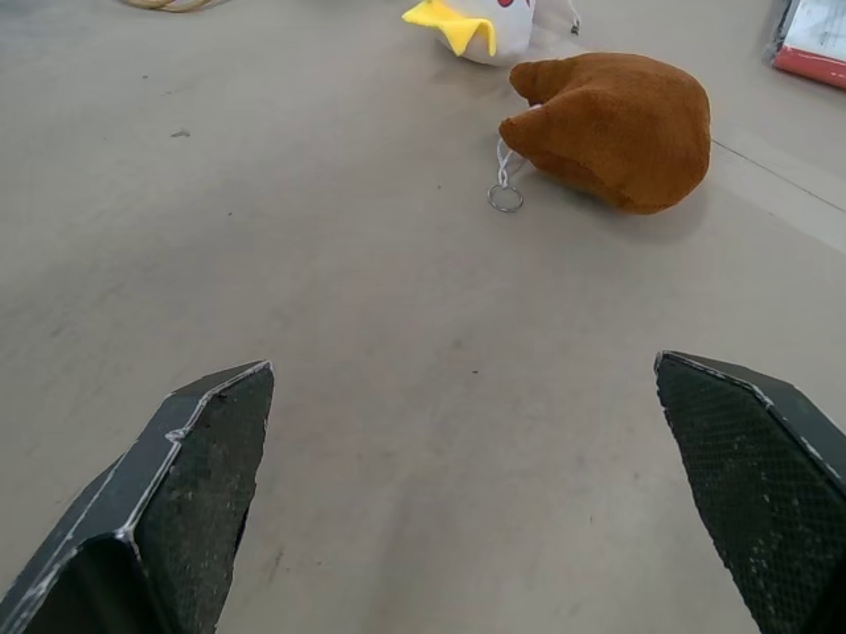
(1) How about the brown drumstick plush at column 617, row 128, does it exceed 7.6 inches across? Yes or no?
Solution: no
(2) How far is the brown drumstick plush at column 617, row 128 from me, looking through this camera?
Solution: 8.3 inches
